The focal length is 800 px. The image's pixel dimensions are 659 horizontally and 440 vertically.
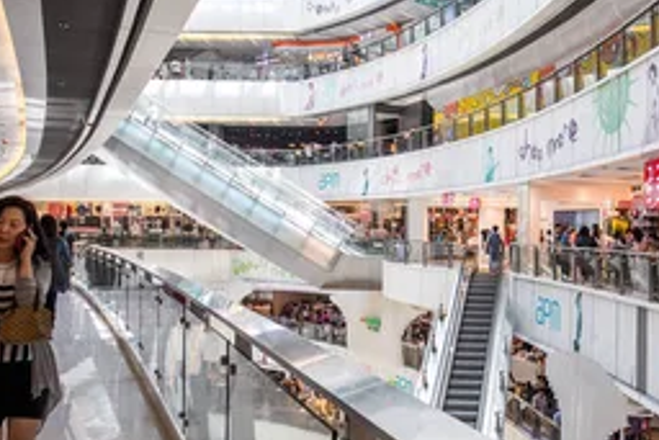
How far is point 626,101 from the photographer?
1276 centimetres

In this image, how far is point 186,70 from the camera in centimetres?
3729

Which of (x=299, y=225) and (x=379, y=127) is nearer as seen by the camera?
(x=299, y=225)

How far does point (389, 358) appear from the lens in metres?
27.0

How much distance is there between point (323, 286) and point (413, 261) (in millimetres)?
3205

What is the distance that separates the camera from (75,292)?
17.4m

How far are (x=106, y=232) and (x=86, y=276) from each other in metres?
15.5

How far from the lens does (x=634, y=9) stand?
650 inches

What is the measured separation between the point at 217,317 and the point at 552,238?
17384 millimetres

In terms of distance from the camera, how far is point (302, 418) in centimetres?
252

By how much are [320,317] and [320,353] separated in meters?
30.9

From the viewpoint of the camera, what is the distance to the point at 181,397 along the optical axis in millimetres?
5187

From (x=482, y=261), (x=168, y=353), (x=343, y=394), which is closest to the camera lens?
(x=343, y=394)

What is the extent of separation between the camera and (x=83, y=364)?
27.9 ft

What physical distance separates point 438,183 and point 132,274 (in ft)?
54.2

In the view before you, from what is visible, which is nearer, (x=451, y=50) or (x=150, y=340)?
(x=150, y=340)

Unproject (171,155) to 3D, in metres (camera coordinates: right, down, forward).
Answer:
(-3.84, -1.63, 21.58)

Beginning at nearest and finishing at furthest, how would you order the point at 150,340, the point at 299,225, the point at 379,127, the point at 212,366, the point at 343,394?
1. the point at 343,394
2. the point at 212,366
3. the point at 150,340
4. the point at 299,225
5. the point at 379,127

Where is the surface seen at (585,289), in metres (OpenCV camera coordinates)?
(4.15, 1.14, 12.45)

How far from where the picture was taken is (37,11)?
23.0 feet

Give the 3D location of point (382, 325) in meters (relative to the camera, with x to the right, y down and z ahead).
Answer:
(1.87, 3.59, 27.31)

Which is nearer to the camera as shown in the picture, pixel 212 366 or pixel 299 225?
pixel 212 366

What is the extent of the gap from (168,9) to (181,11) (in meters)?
0.12
